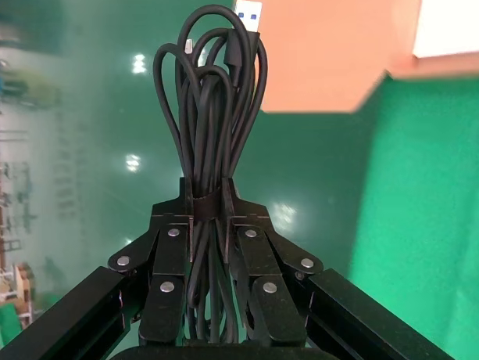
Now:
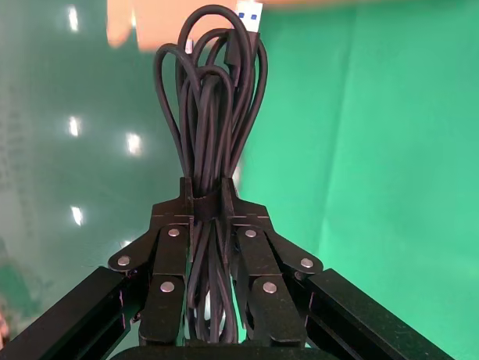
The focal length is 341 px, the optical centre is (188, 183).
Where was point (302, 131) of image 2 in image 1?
[433, 196]
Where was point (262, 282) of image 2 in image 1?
on the gripper
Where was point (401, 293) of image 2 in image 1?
out of view
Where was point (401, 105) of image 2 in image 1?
out of view
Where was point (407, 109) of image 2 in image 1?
out of view
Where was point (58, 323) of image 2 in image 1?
on the gripper
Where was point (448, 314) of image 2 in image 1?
out of view
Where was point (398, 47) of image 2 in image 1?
out of view
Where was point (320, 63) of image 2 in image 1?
[457, 132]
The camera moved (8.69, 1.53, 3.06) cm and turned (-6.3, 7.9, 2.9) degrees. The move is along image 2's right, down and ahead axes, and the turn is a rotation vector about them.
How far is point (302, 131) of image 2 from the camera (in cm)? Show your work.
In image 1: (433, 196)
Lens distortion: small
Without the rotation = (433, 196) rotated by (6.3, -7.9, -2.9) degrees = (368, 149)
Parallax in x = 368 − 302 = 66 px
Pixels from centre = 368 − 188 = 180 px
Depth = (focal length × move right − pixels from centre × move ahead) ÷ parallax = (341 × 8.69 − 180 × 3.06) ÷ 66 = (2963.29 − 550.8) ÷ 66 = 2412.49 ÷ 66 = 36.6 cm
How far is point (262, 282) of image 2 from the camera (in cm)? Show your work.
In image 1: it moves with the camera, so can't triangulate
Depth by eye ≈ 9.8 cm
